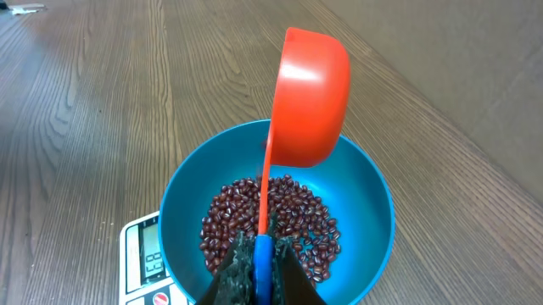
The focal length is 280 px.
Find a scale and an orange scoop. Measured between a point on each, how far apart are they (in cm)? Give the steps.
Scale: pixel (148, 288), depth ≈ 24.5 cm
Orange scoop: pixel (314, 79), depth ≈ 10.1 cm
Offset in the image plane ≈ 19.5 cm
Depth offset = 24.5 - 10.1 = 14.4 cm
Total distance = sqrt(offset in the image plane^2 + depth offset^2) = sqrt(19.5^2 + 14.4^2) = 24.2 cm
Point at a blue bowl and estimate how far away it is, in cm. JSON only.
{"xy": [345, 180], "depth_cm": 24.7}
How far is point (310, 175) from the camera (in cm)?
27.5
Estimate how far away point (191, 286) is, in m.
0.178
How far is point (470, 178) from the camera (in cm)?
32.5
